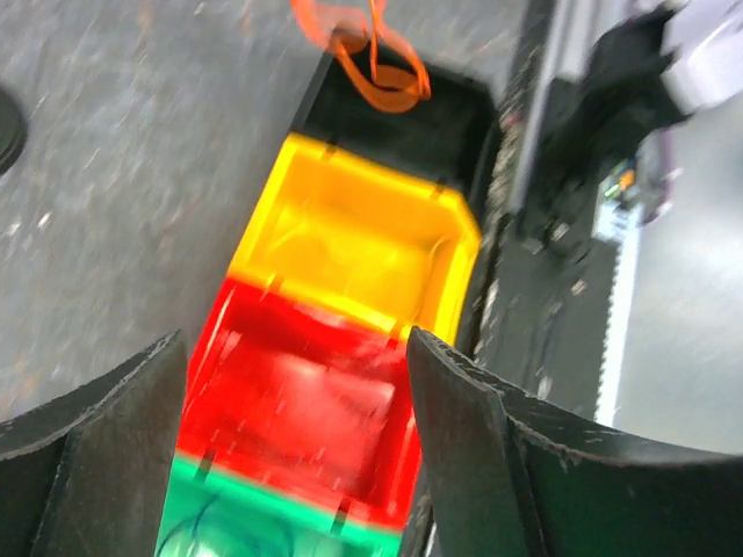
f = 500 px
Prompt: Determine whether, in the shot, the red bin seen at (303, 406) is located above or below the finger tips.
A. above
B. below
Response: B

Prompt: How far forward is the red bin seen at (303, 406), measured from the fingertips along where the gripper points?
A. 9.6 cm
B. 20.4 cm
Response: A

